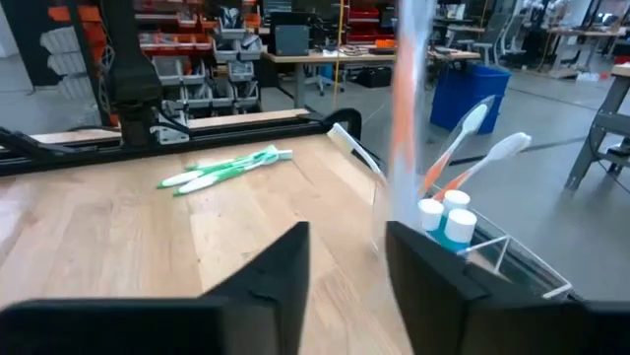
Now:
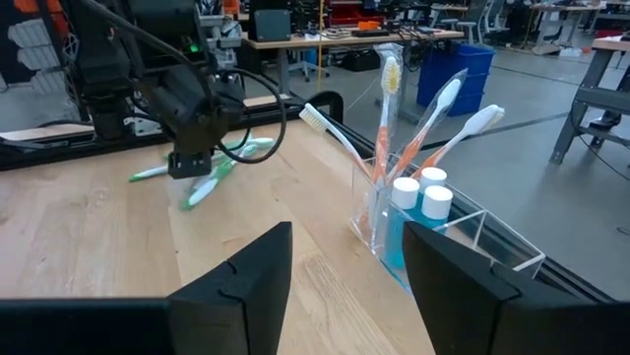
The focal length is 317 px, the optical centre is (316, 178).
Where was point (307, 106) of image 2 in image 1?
[335, 125]
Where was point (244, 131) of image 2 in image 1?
[265, 144]
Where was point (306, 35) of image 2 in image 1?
[324, 51]
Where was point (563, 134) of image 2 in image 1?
[580, 159]
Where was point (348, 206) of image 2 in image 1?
[367, 224]
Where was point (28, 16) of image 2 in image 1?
[60, 24]
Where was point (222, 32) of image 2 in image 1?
[243, 45]
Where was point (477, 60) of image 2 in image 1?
[493, 81]
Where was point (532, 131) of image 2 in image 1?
[547, 155]
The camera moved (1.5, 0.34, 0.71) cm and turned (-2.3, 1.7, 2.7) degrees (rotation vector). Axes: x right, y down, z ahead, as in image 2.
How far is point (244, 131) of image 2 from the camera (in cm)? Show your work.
Match in image 1: (265, 144)
Lens distortion: small
Without the rotation = (265, 144) rotated by (2.3, -1.7, -2.7) degrees = (253, 134)
Disparity in x = 253 - 244 = 9 px, too small to triangulate
Estimated depth ≈ 61.2 cm
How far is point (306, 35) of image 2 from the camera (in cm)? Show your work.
Match in image 1: (324, 51)
Lens distortion: small
Without the rotation = (324, 51) rotated by (2.3, -1.7, -2.7) degrees = (308, 36)
Disparity in x = 308 - 306 = 2 px, too small to triangulate
Estimated depth ≈ 232.2 cm
